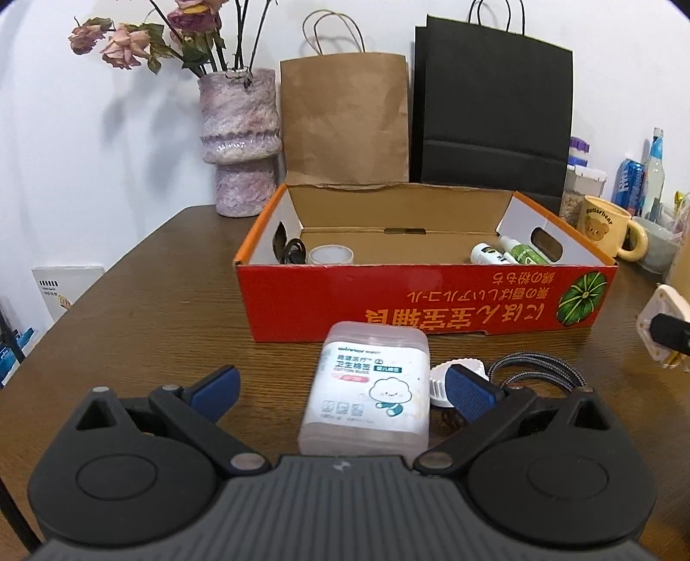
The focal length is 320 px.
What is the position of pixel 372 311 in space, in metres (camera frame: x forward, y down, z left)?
(0.236, 0.017, -0.022)

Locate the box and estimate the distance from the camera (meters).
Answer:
(424, 297), 0.230 meters

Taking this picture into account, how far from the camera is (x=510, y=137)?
0.41 m

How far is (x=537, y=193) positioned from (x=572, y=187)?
0.09 m

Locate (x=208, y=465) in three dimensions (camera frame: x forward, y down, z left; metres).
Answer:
(0.055, 0.036, 0.028)

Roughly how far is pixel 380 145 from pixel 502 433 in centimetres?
48.7

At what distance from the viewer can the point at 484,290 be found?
227 mm

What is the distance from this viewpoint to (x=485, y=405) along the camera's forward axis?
0.10 meters

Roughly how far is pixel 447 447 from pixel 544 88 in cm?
54.6

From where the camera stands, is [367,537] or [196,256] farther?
[196,256]

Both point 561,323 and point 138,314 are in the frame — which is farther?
point 138,314

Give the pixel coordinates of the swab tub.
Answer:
(369, 391)

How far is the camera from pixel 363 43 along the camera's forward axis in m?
0.44

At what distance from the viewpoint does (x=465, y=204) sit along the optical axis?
427mm

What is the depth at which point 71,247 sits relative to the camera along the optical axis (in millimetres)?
695

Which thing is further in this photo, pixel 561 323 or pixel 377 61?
pixel 377 61

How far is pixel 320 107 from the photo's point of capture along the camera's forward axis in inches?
18.34

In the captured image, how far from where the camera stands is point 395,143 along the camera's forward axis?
477 mm

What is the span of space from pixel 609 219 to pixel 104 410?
60.8cm
